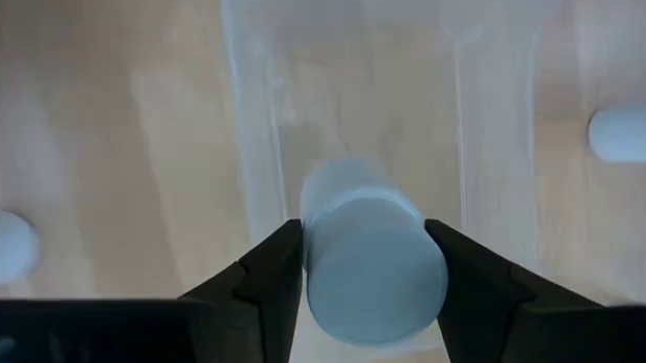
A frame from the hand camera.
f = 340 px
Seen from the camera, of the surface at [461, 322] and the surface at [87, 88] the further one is the surface at [87, 88].
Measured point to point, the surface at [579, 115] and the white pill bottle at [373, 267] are 22.5cm apart.
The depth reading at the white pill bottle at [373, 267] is 8.0cm.
